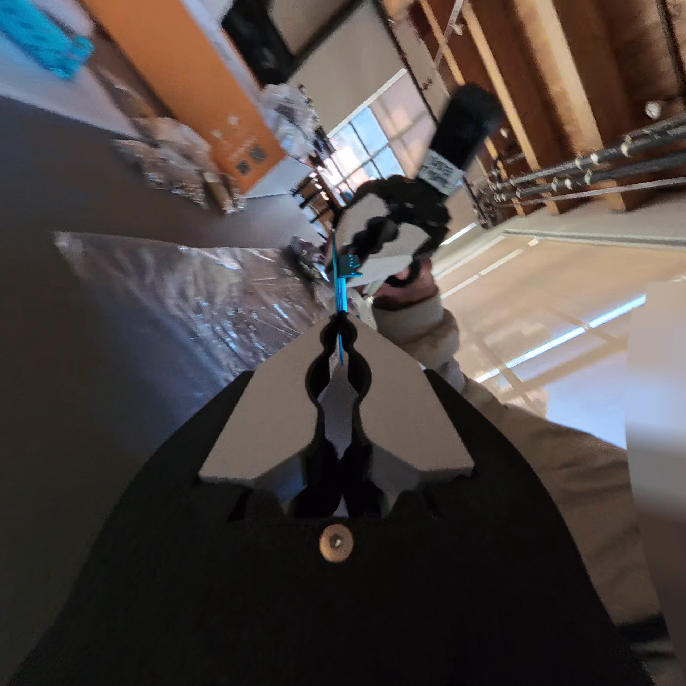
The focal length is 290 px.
**I'd like to know which is nearer the camera: the point at (635, 272) or the point at (36, 276).
Options: the point at (635, 272) | the point at (36, 276)**
the point at (36, 276)

**Which has the lower depth value, the point at (33, 158) or the point at (273, 34)?
Options: the point at (33, 158) | the point at (273, 34)**
the point at (33, 158)

**quick q: the point at (234, 229) under 0.2 meters from the cam?
Options: No | Yes**
No

**am i right that the point at (592, 299) is further from camera than the point at (356, 339)
Options: No | Yes**
Yes

